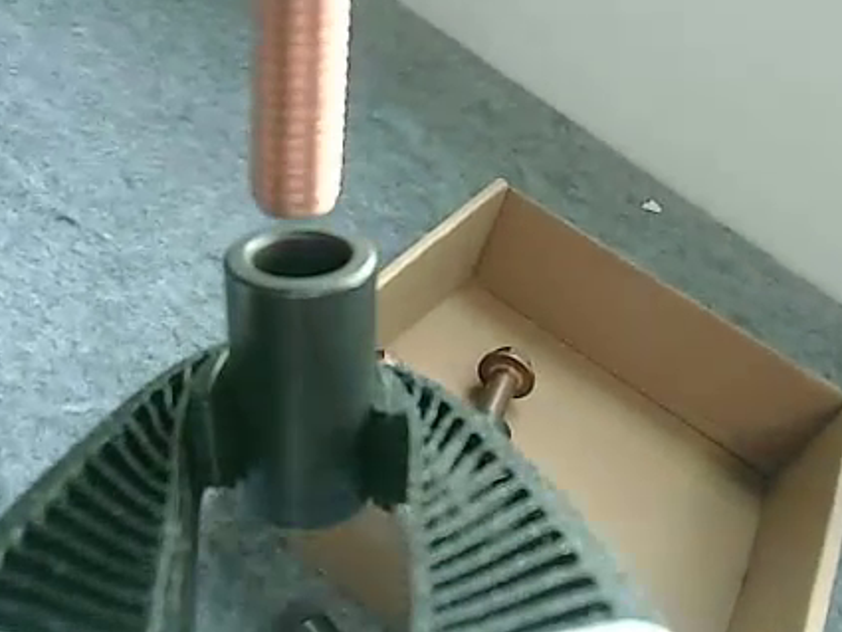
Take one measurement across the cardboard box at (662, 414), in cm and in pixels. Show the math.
True span ≈ 15.7 cm
Edge pixels: (458, 213), (832, 582)
Span in pixels = √((832 - 458)² + (582 - 213)²) = 525 px
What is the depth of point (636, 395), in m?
0.35
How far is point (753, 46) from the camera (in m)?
0.44
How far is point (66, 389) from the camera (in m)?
0.28
